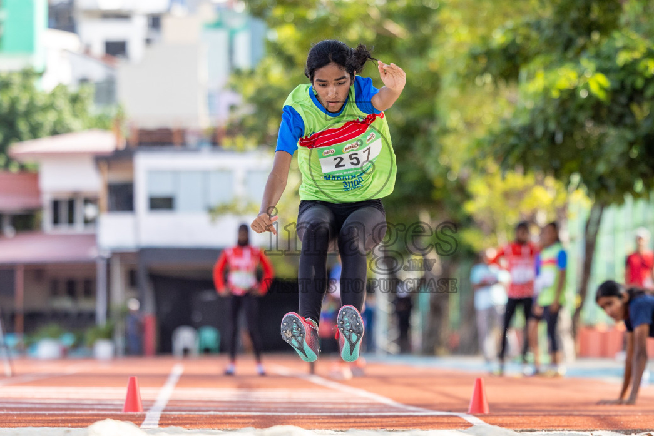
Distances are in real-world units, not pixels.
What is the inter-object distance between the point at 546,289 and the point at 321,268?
8.76 meters

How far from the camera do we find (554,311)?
1451 cm

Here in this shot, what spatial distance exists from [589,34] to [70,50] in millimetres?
65726

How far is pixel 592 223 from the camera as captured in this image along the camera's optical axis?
23.3 meters

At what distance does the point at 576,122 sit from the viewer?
13.5 m

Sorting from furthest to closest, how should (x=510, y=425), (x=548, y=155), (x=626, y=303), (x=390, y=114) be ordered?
(x=390, y=114) > (x=548, y=155) > (x=626, y=303) > (x=510, y=425)

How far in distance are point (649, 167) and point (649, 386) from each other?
98.9 inches

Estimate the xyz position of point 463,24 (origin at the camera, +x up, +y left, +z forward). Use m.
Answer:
(3.71, -2.62, 22.28)

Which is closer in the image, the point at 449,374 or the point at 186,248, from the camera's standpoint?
the point at 449,374

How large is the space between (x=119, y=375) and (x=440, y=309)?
48.3 feet

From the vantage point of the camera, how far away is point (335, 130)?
6357 mm

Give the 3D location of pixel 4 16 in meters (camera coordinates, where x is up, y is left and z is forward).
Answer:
(12.48, 19.94, 72.65)

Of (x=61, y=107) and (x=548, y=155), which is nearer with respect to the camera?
(x=548, y=155)

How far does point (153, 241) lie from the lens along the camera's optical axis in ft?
136

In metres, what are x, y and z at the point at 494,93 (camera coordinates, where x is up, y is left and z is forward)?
(2.34, -3.14, 21.82)

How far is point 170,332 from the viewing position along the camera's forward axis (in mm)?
42578

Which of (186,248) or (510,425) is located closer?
(510,425)

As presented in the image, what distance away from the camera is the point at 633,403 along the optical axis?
879 centimetres

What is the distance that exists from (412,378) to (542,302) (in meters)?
1.91

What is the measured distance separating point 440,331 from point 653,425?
2382 cm

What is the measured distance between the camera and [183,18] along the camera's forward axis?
75.2 meters

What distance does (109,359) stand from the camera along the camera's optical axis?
32893 mm

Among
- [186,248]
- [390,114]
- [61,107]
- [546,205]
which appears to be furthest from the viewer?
[61,107]
